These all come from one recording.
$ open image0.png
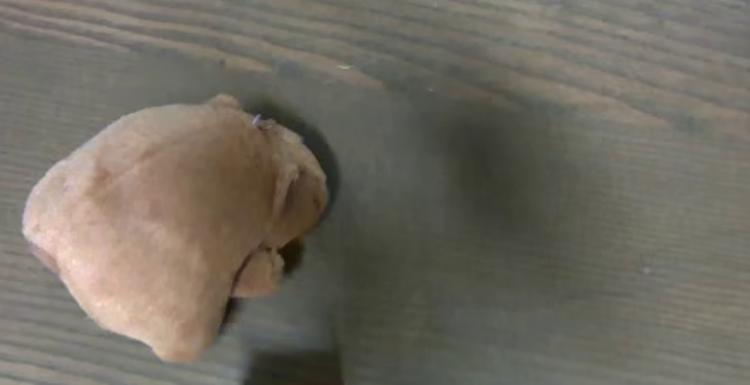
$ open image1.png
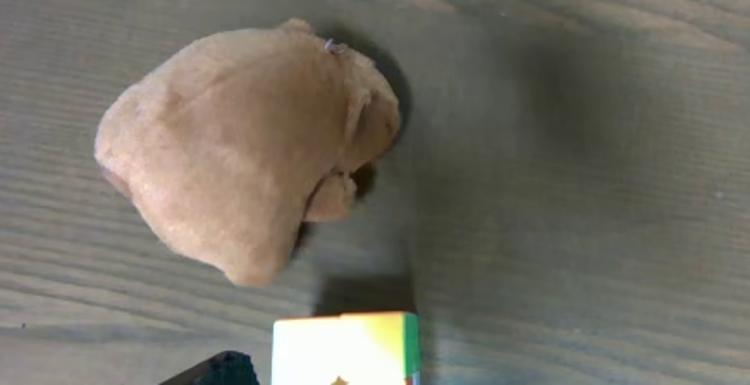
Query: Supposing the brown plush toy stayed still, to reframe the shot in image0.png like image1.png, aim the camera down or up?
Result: Down
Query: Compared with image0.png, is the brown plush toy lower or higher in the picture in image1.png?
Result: Higher
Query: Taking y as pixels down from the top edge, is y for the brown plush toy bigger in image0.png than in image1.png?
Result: Yes
